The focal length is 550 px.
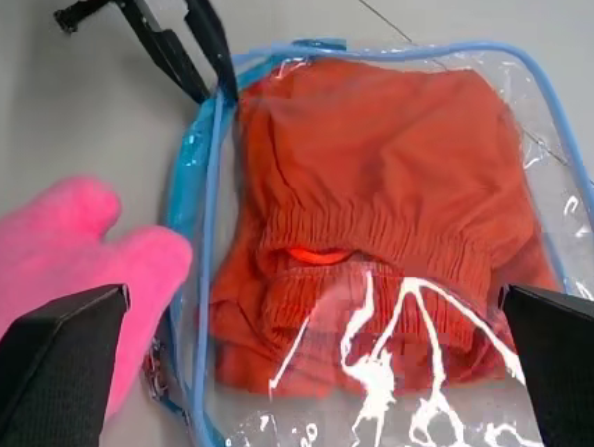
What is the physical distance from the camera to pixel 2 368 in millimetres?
63

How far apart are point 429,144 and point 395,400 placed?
0.133 metres

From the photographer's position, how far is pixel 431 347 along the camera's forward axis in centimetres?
23.4

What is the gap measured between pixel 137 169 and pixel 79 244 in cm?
9.5

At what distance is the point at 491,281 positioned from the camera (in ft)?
0.825

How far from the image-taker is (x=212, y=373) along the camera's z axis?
227 mm

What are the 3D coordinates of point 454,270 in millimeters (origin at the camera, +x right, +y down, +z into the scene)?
(69, 21, 247)

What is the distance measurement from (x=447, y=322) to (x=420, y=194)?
64 mm

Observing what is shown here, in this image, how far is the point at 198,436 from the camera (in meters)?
0.198

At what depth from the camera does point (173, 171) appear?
0.968 feet

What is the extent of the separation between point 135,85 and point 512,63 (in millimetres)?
262

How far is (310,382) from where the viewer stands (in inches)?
8.78

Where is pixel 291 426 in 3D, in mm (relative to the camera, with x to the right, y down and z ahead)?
(-2, 82, 219)

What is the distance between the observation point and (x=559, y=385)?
0.085m

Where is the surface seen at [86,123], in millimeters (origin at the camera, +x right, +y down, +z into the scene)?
(-118, -56, 304)

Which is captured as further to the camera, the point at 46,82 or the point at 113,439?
the point at 46,82

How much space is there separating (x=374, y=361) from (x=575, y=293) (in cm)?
13.0

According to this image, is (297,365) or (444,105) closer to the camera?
(297,365)

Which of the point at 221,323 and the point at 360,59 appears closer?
the point at 221,323

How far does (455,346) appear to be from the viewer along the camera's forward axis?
23.4cm

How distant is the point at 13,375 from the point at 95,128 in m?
0.263
